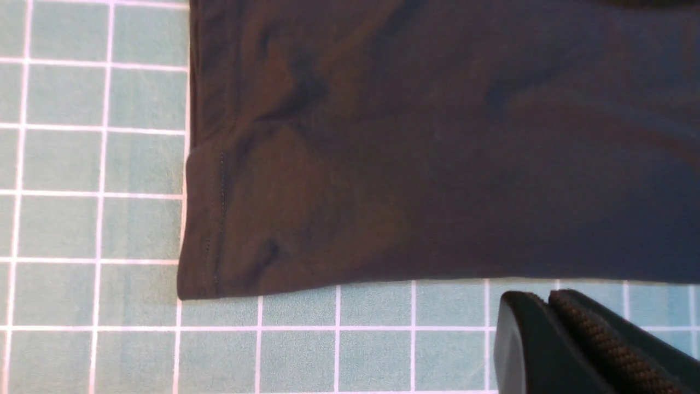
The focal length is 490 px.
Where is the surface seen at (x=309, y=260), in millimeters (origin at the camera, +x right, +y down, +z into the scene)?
(-27, 36, 308)

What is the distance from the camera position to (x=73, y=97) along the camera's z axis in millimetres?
303

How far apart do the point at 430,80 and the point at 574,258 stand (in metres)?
0.148

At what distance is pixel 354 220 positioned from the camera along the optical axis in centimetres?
31.2

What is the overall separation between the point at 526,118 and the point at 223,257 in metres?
0.214

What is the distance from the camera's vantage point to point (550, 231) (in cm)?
31.7

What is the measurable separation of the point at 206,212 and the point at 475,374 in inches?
7.81

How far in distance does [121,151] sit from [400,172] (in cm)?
17.3

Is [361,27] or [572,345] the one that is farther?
[361,27]

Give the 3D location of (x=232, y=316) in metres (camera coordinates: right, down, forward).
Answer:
(-0.074, 0.070, 0.305)

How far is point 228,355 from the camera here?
0.303m

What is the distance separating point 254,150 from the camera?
31.1 cm

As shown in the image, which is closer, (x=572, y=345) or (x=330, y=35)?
(x=572, y=345)

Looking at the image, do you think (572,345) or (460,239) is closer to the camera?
(572,345)

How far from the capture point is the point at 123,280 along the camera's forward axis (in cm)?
29.9

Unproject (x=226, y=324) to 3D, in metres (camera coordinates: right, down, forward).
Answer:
(-0.077, 0.075, 0.304)

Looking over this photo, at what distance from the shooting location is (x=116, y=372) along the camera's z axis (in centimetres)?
29.5

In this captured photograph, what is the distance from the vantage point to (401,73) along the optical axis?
12.70 inches

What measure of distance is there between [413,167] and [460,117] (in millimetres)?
46

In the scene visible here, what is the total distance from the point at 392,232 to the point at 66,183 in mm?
200

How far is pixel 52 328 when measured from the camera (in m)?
0.293
